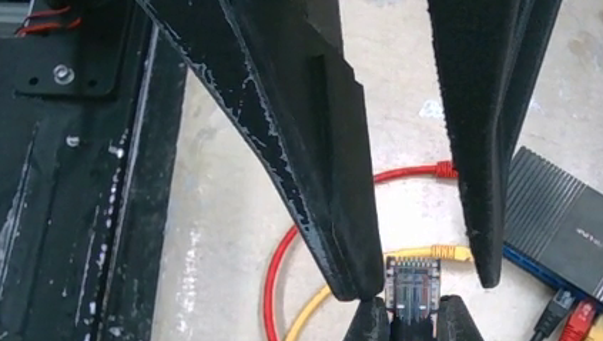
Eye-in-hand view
Q: does the point at (34, 6) sit further than 400 millimetres away from the lens
A: Yes
Q: does the point at (121, 234) sit further than 300 millimetres away from the lens
A: Yes
Q: does the point at (7, 59) sit further than 200 millimetres away from the lens
A: Yes
Q: does the point at (281, 104) sit further than 290 millimetres away from the lens
A: No
Q: does the point at (90, 186) sit further than 1100 millimetres away from the lens
A: No
Q: does the point at (371, 247) sit further than 80 millimetres away from the lens
A: Yes
